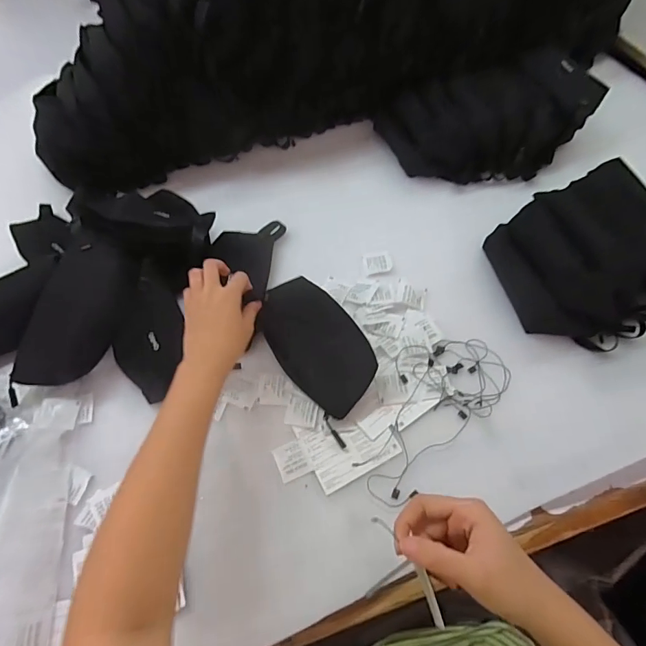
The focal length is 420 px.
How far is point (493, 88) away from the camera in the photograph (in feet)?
2.074

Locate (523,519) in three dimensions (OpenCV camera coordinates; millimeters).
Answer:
(211, 208, 438)

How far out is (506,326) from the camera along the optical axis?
55.1cm

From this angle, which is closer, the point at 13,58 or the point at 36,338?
the point at 36,338

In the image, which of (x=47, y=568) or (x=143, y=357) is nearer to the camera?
(x=47, y=568)

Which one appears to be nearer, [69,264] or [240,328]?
[240,328]

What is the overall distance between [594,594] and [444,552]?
0.431m

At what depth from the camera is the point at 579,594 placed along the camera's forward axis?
0.554 m

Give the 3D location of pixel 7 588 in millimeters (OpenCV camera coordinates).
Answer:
(-298, 250, 392)

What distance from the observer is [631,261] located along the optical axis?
509 mm

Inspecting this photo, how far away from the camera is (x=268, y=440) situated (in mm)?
493

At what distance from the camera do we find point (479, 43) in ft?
2.350

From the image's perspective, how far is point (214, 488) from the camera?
0.464 metres

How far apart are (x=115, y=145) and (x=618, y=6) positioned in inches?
36.72

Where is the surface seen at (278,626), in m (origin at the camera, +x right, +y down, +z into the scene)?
(-0.043, 0.295, 0.405)

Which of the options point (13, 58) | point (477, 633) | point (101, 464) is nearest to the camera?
point (477, 633)

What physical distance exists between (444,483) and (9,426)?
19.70 inches

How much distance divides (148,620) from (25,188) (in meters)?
1.077

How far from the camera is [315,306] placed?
537mm

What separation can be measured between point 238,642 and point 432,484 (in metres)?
0.245

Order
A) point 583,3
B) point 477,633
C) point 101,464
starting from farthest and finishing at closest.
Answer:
point 583,3
point 101,464
point 477,633

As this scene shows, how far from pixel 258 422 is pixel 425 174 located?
485 millimetres

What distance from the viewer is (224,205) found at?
2.201 ft
